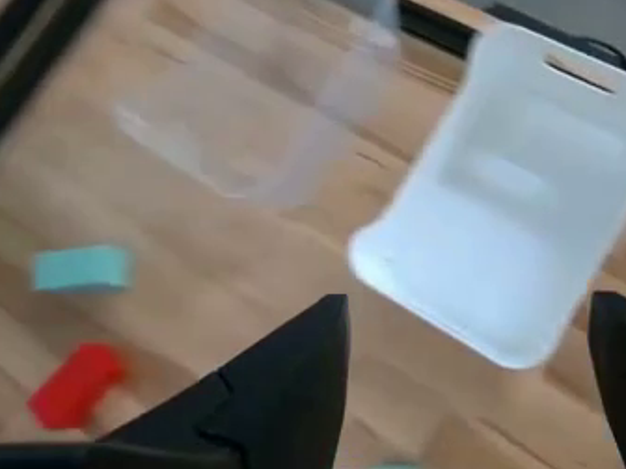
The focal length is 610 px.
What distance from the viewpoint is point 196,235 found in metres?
0.51

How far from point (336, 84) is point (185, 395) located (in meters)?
0.45

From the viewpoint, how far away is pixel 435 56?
1.570 feet

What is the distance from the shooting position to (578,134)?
418mm

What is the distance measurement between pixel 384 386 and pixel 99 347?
0.22 meters

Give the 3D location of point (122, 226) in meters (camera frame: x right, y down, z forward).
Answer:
(-0.155, -0.008, 0.539)

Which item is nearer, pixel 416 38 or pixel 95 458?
pixel 95 458

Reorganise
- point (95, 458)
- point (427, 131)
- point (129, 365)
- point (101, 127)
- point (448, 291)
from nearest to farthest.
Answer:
point (95, 458) < point (448, 291) < point (427, 131) < point (129, 365) < point (101, 127)

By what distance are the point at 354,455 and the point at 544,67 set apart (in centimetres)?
30.1

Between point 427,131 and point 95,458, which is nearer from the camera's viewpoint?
point 95,458

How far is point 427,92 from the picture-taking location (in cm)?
47.3

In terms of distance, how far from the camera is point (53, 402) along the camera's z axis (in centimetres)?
48.7

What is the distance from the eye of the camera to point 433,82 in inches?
18.64

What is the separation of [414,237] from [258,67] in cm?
20.8

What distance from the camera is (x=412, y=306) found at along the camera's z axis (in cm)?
36.9

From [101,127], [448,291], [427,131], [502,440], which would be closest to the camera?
[502,440]

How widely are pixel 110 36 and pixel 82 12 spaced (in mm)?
36

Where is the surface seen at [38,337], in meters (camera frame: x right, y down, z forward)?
(-0.219, 0.084, 0.540)

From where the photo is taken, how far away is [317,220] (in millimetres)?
480

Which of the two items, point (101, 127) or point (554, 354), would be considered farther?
point (101, 127)

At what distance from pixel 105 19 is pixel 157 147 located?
0.15 m

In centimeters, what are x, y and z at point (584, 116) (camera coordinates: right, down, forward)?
(19.9, -8.7, 41.5)

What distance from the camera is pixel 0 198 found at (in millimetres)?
588
